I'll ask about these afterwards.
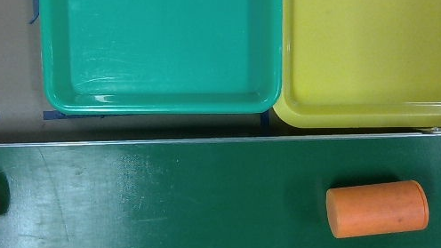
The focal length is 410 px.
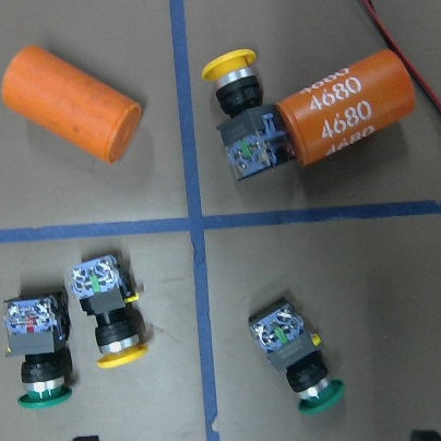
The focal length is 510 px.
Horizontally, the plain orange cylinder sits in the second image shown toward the left.
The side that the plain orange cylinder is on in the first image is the right.
